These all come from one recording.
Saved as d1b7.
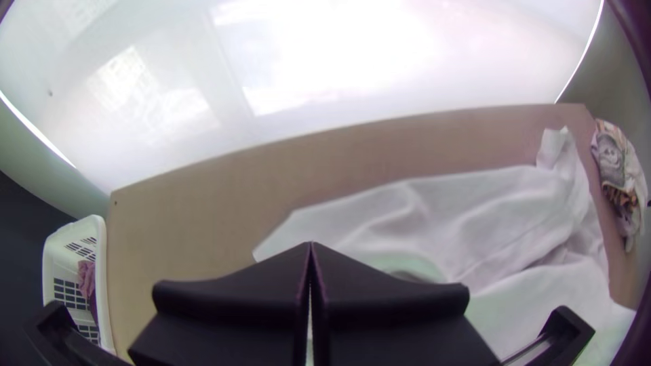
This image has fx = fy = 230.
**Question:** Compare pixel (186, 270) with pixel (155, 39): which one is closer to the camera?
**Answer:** pixel (186, 270)

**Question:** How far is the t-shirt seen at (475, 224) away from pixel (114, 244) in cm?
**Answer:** 49.7

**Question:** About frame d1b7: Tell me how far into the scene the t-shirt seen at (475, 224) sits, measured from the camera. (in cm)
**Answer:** 21.5

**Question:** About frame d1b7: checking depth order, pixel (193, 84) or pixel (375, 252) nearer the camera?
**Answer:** pixel (375, 252)

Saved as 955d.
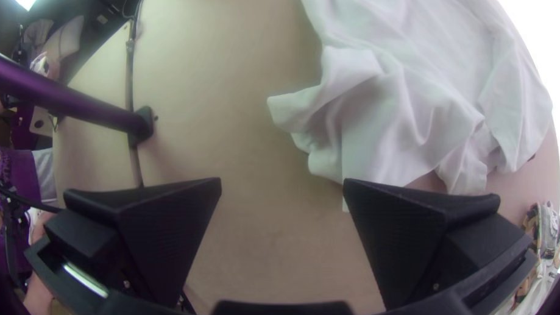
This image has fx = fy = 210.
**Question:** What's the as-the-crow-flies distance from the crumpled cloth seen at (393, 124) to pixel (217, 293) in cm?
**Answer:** 25.9

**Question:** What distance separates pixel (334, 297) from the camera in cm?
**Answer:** 19.1

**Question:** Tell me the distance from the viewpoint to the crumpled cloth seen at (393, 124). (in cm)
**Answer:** 12.0

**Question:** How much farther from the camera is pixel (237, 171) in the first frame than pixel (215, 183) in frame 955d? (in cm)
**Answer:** 18.0

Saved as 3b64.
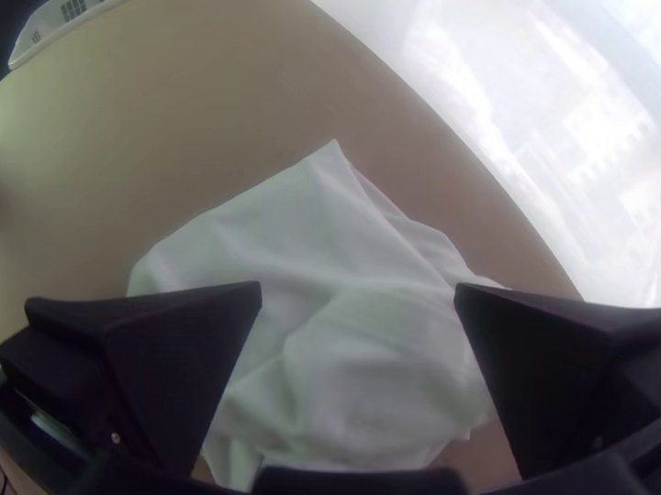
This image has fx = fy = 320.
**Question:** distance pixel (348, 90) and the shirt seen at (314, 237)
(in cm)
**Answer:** 20.9

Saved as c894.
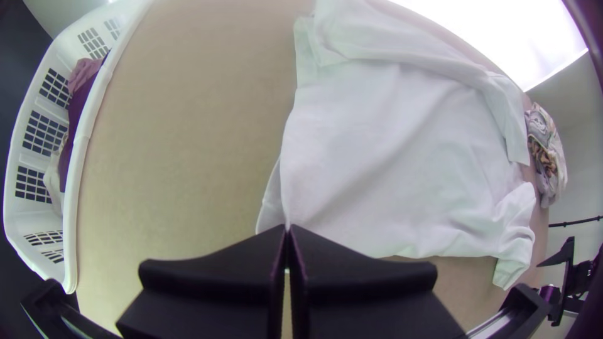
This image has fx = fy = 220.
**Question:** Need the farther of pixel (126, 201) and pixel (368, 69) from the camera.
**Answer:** pixel (368, 69)

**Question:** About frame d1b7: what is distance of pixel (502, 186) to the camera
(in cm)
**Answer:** 22.7

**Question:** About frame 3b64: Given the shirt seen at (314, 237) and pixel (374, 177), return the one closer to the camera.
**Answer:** shirt seen at (314, 237)

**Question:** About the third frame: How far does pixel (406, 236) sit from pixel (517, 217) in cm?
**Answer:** 15.2

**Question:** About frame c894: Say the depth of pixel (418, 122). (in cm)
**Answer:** 22.5

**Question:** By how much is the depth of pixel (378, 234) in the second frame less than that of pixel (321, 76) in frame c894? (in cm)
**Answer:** 15.1

